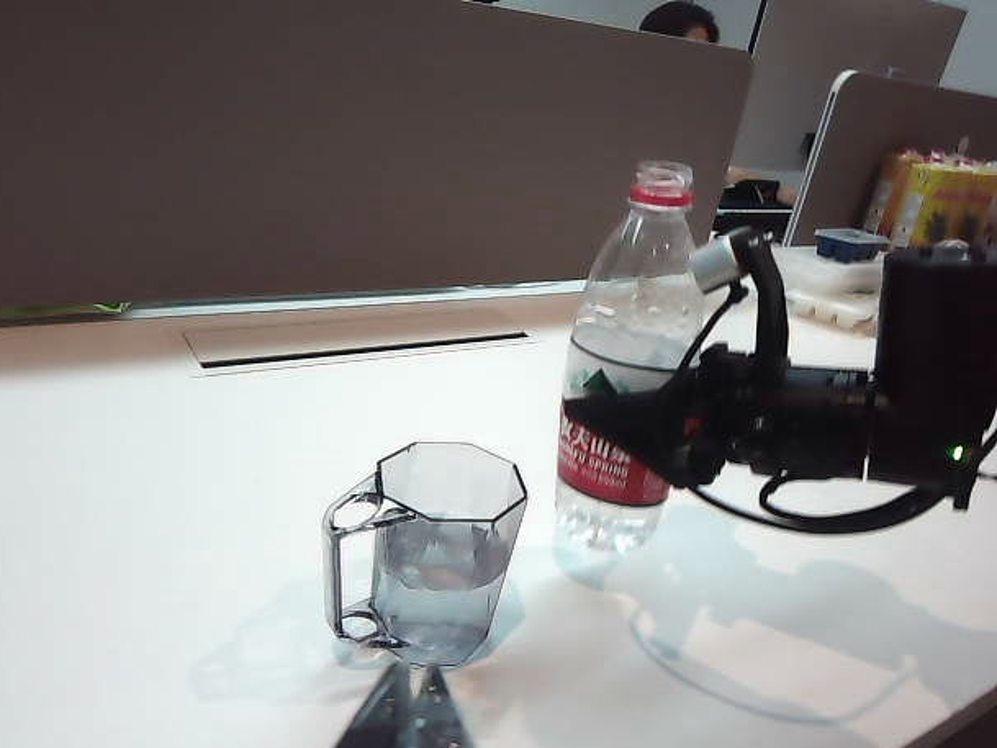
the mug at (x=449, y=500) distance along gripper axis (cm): 28
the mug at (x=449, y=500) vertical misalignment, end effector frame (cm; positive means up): -18
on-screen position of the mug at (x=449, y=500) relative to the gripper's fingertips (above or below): above
